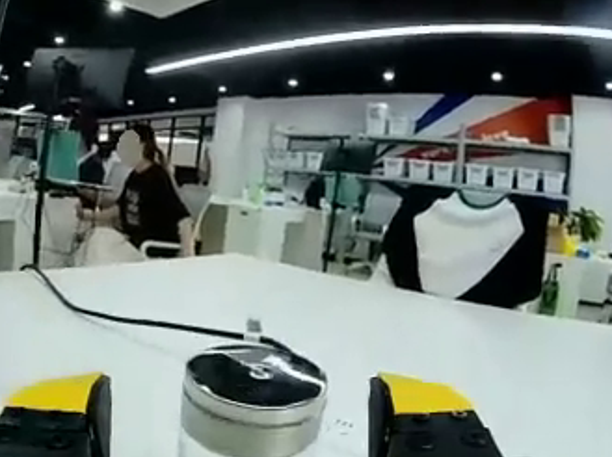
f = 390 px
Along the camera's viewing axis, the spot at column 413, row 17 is 3.64m out.
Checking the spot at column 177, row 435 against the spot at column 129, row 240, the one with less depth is the spot at column 177, row 435.
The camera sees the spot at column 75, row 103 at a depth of 1.65m.
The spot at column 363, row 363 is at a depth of 0.45m.
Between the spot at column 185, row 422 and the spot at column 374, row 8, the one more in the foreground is the spot at column 185, row 422.
